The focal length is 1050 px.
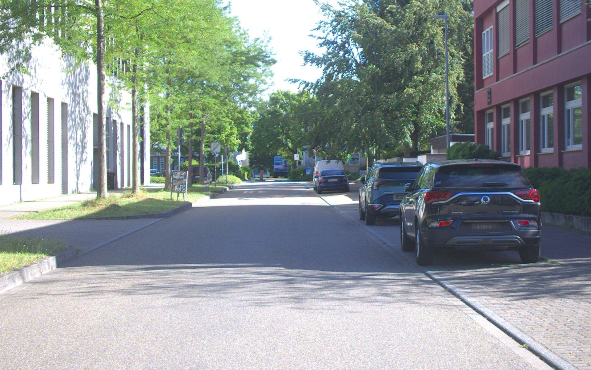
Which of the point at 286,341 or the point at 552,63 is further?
the point at 552,63

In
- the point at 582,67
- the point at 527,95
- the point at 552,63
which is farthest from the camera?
the point at 527,95

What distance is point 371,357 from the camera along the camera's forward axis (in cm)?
853

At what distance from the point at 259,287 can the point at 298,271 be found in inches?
82.6

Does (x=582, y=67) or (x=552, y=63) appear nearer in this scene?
(x=582, y=67)

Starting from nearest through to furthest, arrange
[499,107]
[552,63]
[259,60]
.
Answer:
[552,63], [499,107], [259,60]

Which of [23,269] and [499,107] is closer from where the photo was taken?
[23,269]

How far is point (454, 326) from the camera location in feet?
33.5

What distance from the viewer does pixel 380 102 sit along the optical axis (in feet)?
184

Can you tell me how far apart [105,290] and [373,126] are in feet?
141

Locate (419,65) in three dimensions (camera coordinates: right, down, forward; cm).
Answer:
(668, -610, 5594)

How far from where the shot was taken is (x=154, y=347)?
8.86 m

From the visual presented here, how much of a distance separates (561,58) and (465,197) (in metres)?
16.5

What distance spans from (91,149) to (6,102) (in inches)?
612

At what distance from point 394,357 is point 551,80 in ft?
81.8

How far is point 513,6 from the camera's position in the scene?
3847 cm

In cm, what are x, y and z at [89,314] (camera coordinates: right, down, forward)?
(-213, 138, 1100)

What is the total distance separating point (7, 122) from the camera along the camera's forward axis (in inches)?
1519

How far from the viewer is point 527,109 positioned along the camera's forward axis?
36784 mm

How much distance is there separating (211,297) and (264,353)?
375cm

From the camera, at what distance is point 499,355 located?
8.76 m

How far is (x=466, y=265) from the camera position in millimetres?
16266

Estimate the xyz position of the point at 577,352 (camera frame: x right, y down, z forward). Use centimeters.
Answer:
(236, 141, 876)
